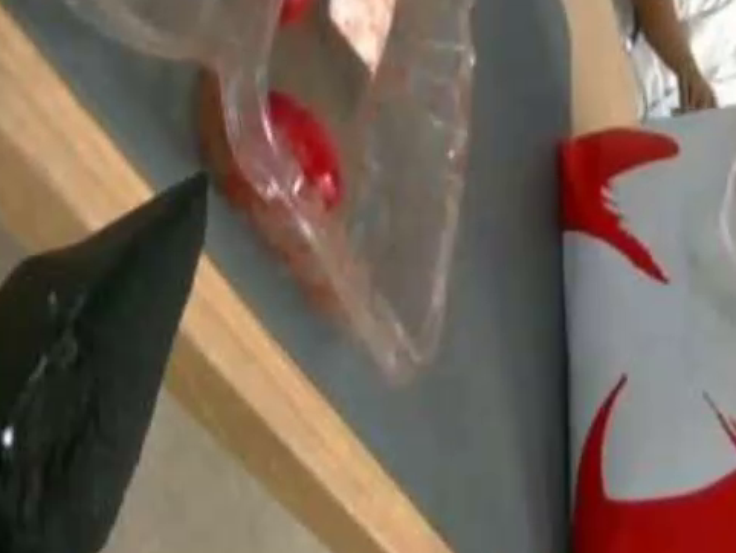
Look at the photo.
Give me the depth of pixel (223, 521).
1234 mm.

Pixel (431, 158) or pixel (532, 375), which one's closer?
Pixel (431, 158).

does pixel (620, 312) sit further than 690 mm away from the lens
No.

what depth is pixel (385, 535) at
256 mm.

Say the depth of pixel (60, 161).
160 mm.

